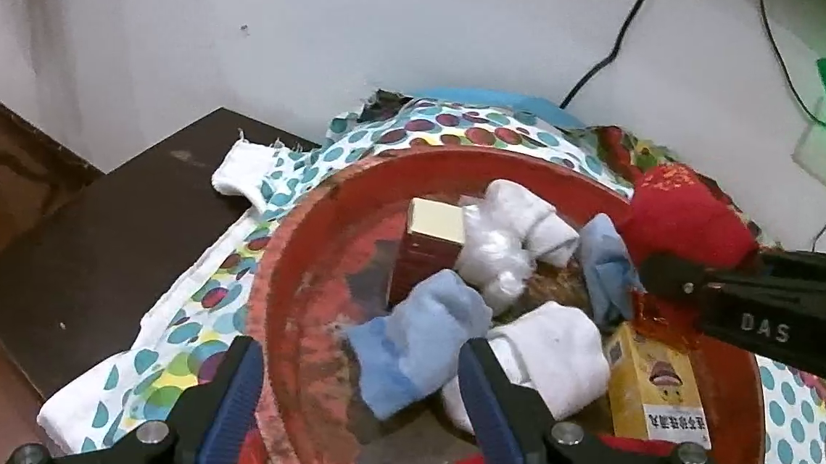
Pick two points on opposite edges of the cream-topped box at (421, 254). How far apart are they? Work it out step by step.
Actual span ≈ 2.9 cm
Edges: (398, 249), (454, 263)
Apparent span = √((454 - 398)² + (263 - 249)²) = 58 px
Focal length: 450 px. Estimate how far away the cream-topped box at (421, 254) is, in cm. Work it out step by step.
Distance from the camera = focal length × actual span / apparent span = 450 × 2.9 / 58 = 22.5 cm
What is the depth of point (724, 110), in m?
0.346
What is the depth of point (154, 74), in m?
0.753
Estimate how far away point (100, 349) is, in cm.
34.9
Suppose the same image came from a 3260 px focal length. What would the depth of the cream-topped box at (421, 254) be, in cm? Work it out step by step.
Distance from the camera = focal length × actual span / apparent span = 3260 × 2.9 / 58 = 163.0 cm
